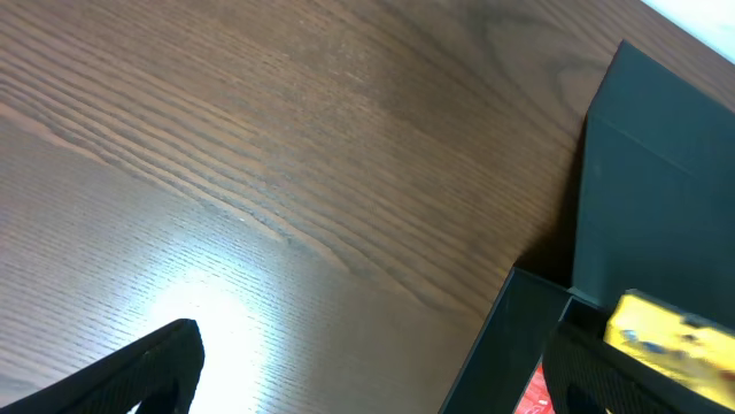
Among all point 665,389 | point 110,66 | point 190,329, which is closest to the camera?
point 665,389

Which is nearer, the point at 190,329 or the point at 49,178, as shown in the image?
the point at 190,329

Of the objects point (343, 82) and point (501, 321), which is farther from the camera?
point (501, 321)

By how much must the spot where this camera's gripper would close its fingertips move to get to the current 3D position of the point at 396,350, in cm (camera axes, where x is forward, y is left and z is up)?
(25.5, -2.6, -10.0)

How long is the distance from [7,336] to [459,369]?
39.0cm

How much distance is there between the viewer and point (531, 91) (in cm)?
34.8

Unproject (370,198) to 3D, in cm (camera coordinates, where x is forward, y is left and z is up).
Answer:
(33.4, 0.0, 0.8)

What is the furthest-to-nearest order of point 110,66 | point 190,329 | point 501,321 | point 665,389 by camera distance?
point 501,321
point 110,66
point 190,329
point 665,389

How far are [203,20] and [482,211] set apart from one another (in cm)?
29.1

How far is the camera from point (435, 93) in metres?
0.334

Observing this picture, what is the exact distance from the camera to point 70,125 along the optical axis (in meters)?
0.293

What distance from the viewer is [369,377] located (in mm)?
349

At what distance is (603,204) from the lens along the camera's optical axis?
1.066ft

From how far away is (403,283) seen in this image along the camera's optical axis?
0.346 metres

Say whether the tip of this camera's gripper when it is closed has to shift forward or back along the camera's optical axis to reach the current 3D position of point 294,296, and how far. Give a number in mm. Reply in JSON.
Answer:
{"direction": "forward", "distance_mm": 237}

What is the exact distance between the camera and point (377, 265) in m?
0.340

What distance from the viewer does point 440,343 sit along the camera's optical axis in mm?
357

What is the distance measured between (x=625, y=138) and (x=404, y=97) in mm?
225

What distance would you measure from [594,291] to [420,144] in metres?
0.183

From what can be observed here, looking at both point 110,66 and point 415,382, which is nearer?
point 110,66

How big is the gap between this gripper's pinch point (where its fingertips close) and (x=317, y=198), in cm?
24.0

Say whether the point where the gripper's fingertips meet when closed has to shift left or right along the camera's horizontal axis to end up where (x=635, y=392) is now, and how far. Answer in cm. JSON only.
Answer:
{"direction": "right", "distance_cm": 4.6}

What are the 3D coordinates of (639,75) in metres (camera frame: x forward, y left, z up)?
(0.364, -0.265, 0.131)

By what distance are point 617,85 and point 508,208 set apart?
16.3 cm

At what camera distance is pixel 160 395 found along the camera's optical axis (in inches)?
3.21

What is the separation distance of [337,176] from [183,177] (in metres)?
0.128

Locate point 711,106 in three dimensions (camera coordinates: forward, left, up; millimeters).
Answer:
(379, -350, 104)
